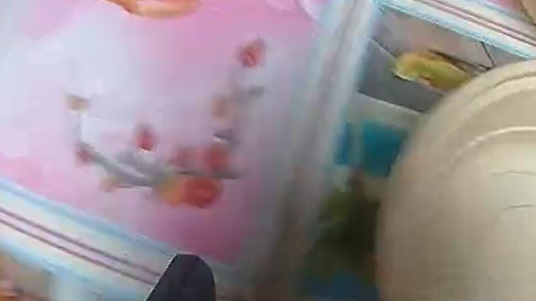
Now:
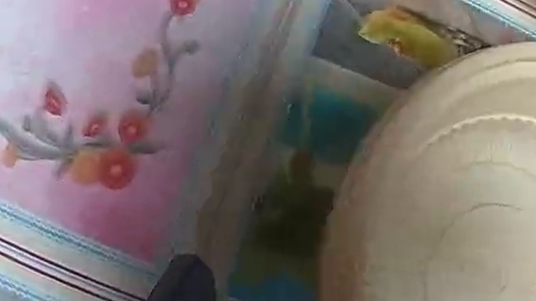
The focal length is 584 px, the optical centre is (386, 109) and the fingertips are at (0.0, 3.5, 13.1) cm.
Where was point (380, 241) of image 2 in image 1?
[422, 240]
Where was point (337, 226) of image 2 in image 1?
[384, 230]
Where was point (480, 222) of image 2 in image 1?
[511, 222]
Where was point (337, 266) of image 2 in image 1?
[388, 264]
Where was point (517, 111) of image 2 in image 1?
[530, 123]
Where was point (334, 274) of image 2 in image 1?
[386, 271]
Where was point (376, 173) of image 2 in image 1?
[410, 183]
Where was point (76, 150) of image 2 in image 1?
[168, 178]
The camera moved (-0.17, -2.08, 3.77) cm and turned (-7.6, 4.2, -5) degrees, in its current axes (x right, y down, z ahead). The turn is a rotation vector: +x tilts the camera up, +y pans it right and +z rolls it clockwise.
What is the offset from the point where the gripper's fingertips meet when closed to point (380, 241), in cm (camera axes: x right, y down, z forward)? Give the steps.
In image 1: (422, 240)
Lens distortion: small
Without the rotation = (422, 240) rotated by (7.6, -4.2, 5) degrees = (371, 161)
Shift in y = 161 - 241 = -80 px
Pixels from centre = 161 - 109 = 52 px
Depth = (focal length · move down - pixels from centre · move ahead) / shift = (584 · (-2.08) - 52 · 3.77) / (-80) = (-1214.72 - 196.04) / (-80) = -1410.76 / (-80) = 17.6 cm
Right of the camera = (x - centre x) · depth / focal length = (380 - 386) · 17.6 / 584 = -0.2 cm
Down from the camera = (y - centre y) · depth / focal length = (241 - 109) · 17.6 / 584 = 4.0 cm
From the fingertips = (right, down, depth) - fingertips = (-0.2, 4.0, 17.6) - (0.0, 3.5, 13.1) = (-0.2, 0.5, 4.5) cm
Between the fingers? no
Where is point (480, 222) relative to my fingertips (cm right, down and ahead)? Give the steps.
In image 1: (511, 222)
Lens distortion: small
Without the rotation = (511, 222) rotated by (7.6, -4.2, 5) degrees = (458, 151)
Shift in y = 151 - 222 = -71 px
Pixels from centre = 151 - 109 = 42 px
Depth = (focal length · move down - pixels from centre · move ahead) / shift = (584 · (-2.08) - 42 · 3.77) / (-71) = (-1214.72 - 158.34) / (-71) = -1373.06 / (-71) = 19.3 cm
Right of the camera = (x - centre x) · depth / focal length = (480 - 386) · 19.3 / 584 = 3.1 cm
Down from the camera = (y - centre y) · depth / focal length = (222 - 109) · 19.3 / 584 = 3.7 cm
From the fingertips = (right, down, depth) - fingertips = (3.1, 3.7, 19.3) - (0.0, 3.5, 13.1) = (3.1, 0.2, 6.2) cm
Between the fingers? no
